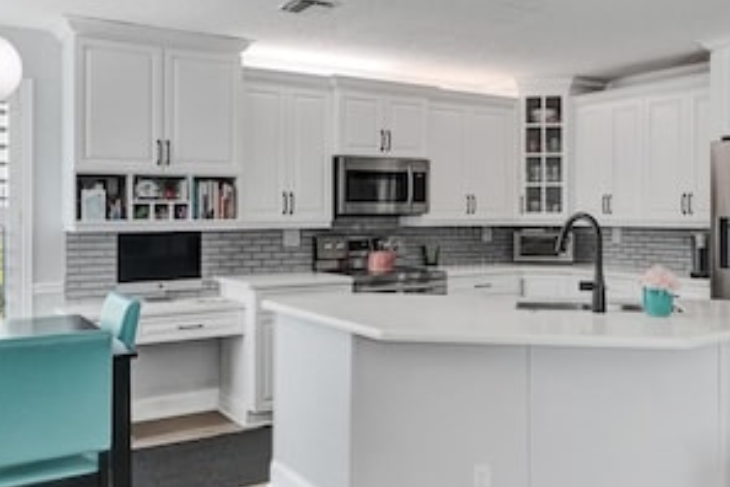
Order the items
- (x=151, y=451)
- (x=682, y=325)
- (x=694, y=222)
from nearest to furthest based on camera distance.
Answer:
1. (x=682, y=325)
2. (x=151, y=451)
3. (x=694, y=222)

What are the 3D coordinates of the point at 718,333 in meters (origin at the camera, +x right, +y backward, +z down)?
(1.32, -2.89, 0.33)

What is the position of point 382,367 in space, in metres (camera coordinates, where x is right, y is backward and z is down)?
(0.08, -3.33, 0.51)

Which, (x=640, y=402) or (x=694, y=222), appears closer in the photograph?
(x=640, y=402)

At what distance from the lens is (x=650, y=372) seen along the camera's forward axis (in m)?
3.04

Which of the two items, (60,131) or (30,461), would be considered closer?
(30,461)

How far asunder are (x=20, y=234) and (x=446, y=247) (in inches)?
133

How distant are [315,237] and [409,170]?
2.97 ft

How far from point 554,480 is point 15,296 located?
369 cm

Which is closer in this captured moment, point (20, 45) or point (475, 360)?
point (475, 360)

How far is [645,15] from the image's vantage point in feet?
14.9

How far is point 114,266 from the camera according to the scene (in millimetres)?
5533

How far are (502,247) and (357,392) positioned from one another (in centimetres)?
415

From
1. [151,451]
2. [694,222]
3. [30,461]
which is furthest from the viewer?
[694,222]

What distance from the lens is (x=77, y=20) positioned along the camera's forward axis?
489 cm

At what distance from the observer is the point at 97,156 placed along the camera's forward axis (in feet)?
16.6

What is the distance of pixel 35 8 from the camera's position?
472 cm

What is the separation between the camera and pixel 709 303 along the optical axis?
365 cm

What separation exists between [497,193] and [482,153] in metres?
0.38

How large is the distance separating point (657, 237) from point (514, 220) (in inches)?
47.8

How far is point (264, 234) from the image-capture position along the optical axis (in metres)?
6.07

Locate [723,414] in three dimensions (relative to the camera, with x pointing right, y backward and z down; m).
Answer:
(1.40, -3.03, 0.66)

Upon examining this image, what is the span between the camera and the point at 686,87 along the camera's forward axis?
576cm
